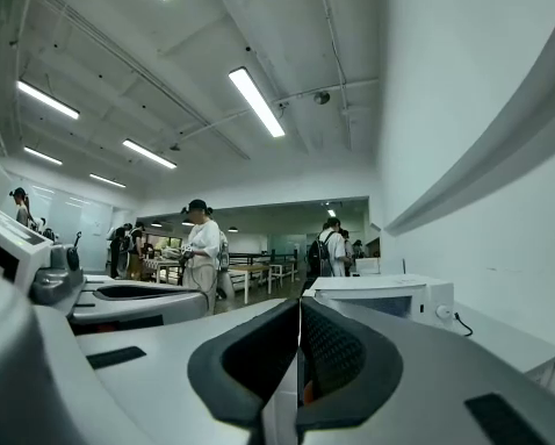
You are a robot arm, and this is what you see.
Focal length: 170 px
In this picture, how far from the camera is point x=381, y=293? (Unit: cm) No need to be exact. That's 44 cm.
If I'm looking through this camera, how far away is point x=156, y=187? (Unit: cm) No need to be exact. The depth is 552 cm.
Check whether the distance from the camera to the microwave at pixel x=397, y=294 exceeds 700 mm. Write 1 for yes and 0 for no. 0
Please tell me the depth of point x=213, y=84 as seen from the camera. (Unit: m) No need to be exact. Point x=213, y=84 sits about 2.10 m away.
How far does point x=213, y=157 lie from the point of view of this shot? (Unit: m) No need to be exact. It's 4.33 m away.
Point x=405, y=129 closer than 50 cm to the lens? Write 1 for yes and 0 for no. 0
